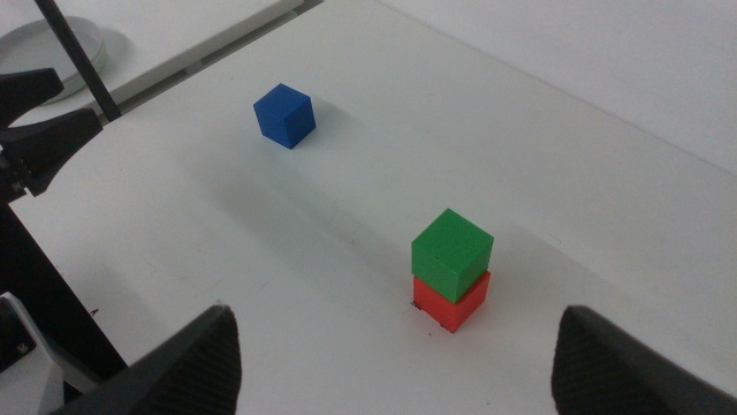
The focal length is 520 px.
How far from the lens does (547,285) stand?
0.517 m

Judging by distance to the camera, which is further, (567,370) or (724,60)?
(724,60)

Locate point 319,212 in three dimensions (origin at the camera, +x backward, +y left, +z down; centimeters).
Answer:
(-58.7, 5.6, 0.7)

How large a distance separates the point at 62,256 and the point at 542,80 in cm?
62.0

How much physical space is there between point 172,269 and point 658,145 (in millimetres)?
571

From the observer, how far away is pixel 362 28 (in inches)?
31.28

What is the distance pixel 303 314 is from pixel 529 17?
0.451 metres

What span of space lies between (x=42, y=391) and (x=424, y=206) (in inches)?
15.30

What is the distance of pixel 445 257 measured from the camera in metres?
0.416

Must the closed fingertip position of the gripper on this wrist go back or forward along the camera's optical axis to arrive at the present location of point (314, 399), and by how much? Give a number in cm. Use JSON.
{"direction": "forward", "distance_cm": 34.4}

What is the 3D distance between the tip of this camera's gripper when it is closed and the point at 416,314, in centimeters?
39.6

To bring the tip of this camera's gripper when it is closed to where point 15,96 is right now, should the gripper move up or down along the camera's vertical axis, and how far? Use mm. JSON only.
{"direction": "up", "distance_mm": 123}

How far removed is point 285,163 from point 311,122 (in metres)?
0.063

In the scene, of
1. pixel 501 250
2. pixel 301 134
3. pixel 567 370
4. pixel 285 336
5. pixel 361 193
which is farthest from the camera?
pixel 301 134

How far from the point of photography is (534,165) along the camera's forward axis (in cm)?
61.3

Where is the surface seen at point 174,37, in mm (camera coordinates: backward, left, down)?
(-809, 300, -261)

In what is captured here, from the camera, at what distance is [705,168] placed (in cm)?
59.4

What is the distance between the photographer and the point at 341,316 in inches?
20.03

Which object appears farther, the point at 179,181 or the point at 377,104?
the point at 377,104

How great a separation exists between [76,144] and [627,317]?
1.641 feet

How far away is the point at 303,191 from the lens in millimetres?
607

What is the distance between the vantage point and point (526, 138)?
0.639m

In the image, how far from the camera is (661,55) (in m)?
0.551

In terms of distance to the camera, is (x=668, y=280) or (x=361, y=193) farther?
(x=361, y=193)

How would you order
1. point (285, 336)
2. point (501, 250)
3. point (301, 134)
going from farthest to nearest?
1. point (301, 134)
2. point (501, 250)
3. point (285, 336)

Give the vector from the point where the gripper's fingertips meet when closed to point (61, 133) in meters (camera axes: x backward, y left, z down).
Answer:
(-0.272, 0.236, -0.086)

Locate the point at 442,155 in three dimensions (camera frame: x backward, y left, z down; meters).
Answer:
(-0.630, -0.090, -0.062)
